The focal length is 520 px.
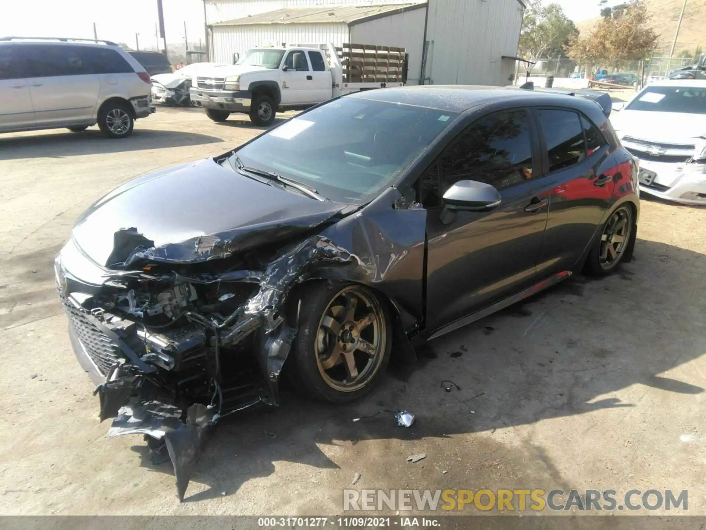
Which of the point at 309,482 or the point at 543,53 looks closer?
the point at 309,482

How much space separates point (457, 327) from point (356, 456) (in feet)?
3.94

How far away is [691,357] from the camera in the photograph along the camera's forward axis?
383 cm

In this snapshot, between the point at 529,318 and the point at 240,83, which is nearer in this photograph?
the point at 529,318

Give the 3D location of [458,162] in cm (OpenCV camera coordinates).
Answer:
(68, -66, 335)

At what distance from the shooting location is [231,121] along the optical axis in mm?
15508

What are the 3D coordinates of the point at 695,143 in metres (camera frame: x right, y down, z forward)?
(4.94, -1.75, 7.49)

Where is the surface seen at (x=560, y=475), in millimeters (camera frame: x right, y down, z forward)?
(1074, 1088, 2691)

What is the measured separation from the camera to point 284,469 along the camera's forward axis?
2.60 m

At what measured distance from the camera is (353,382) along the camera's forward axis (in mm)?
3059

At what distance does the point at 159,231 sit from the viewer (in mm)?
2820

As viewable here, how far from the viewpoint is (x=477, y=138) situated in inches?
137

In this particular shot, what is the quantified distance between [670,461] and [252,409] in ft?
7.61

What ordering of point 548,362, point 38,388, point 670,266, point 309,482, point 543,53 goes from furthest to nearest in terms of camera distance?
point 543,53, point 670,266, point 548,362, point 38,388, point 309,482

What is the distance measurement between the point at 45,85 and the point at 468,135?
9.83m

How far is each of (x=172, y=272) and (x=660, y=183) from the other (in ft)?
25.2

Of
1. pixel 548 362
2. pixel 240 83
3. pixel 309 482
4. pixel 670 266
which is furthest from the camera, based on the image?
pixel 240 83

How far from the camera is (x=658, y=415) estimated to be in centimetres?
319

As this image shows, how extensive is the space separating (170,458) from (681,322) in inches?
161

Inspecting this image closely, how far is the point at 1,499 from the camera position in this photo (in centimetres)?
236

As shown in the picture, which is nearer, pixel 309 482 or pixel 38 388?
pixel 309 482

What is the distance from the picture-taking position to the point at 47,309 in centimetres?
402

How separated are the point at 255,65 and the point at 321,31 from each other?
25.6 feet
